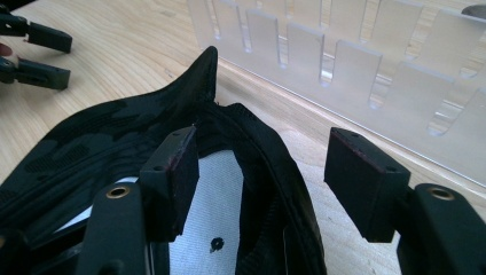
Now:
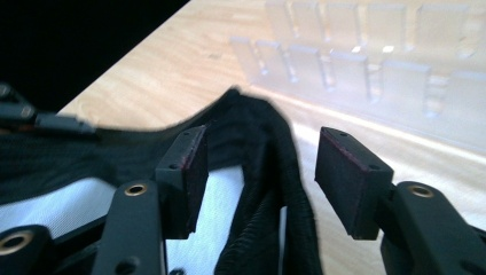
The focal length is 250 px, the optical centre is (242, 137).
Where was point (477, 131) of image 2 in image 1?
[408, 130]
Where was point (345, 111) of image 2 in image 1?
[294, 95]
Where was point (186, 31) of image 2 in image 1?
out of view
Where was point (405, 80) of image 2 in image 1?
[356, 68]
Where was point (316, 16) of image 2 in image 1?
out of view
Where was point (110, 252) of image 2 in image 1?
on the gripper
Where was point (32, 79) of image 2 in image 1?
out of view
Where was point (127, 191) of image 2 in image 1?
on the gripper
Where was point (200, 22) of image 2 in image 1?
out of view
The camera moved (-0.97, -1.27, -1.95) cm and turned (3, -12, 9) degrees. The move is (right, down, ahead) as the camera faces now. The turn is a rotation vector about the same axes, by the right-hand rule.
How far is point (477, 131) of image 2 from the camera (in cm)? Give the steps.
In image 1: (408, 130)
Lens distortion: small
Corrected for the turn = (408, 130) rotated by (-3, 12, -9) degrees = (493, 108)
Disparity in y = 108 - 131 = -23 px
Pixels from centre = 108 - 137 = -29 px
Depth = (focal length * move down - pixels from centre * move ahead) / disparity = (250 * (-1.27) - (-29) * (-1.95)) / (-23) = (-317.5 - 56.55) / (-23) = -374.05 / (-23) = 16.3 cm
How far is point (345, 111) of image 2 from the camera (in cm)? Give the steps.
In image 1: (294, 95)
Lens distortion: small
Corrected for the turn = (294, 95) rotated by (-3, 12, -9) degrees = (344, 94)
Disparity in y = 94 - 111 = -17 px
Pixels from centre = 94 - 137 = -43 px
Depth = (focal length * move down - pixels from centre * move ahead) / disparity = (250 * (-1.27) - (-43) * (-1.95)) / (-17) = (-317.5 - 83.85) / (-17) = -401.35 / (-17) = 23.6 cm
